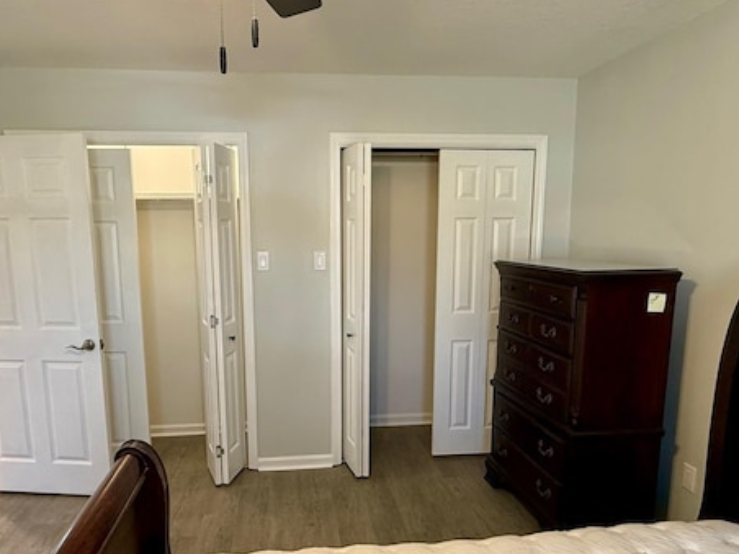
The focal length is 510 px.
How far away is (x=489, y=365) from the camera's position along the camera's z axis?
350cm

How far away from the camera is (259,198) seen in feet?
10.3

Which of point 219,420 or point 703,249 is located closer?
point 703,249

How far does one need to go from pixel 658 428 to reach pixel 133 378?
3033 mm

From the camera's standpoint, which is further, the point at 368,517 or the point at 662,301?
the point at 368,517

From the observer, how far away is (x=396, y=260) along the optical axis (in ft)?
13.4

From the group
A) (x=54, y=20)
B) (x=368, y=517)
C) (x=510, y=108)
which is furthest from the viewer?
(x=510, y=108)

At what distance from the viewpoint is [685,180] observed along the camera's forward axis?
2441mm

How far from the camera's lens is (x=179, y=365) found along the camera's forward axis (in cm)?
374

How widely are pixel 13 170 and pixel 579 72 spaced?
10.8 feet

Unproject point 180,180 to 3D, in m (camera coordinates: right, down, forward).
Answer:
(-1.34, -0.67, 3.61)

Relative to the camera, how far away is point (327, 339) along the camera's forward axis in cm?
326

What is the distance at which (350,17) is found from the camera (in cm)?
232

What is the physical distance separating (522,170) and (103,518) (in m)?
3.07

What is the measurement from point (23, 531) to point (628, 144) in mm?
3790

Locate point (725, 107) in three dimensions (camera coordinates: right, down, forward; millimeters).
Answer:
(1456, -689, 2255)

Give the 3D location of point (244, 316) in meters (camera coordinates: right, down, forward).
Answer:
(-0.79, 0.25, 3.16)

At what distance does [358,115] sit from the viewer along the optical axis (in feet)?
10.5

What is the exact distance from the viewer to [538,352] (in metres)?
2.60

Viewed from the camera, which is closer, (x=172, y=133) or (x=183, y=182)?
(x=172, y=133)

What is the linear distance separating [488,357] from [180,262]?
2.29m

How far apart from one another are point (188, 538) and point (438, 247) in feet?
7.33

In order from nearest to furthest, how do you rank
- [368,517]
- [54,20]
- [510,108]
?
[54,20]
[368,517]
[510,108]
